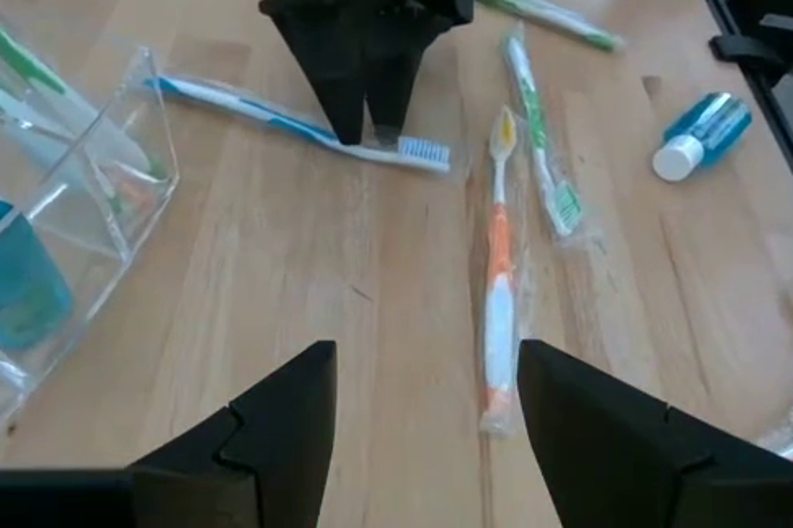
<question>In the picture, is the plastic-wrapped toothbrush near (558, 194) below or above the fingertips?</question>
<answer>Above</answer>
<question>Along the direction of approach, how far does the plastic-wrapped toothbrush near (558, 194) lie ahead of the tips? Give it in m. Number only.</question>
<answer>0.205</answer>
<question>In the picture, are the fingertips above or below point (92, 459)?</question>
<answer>Above</answer>
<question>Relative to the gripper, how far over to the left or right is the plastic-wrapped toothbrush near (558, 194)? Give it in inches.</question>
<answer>right 3.7</answer>
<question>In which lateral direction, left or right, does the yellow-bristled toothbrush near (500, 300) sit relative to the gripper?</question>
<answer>right</answer>
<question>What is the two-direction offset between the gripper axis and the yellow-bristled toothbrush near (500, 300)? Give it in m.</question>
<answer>right 0.049, down 0.048</answer>
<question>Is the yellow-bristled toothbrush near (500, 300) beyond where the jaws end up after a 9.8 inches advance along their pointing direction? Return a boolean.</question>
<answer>False</answer>
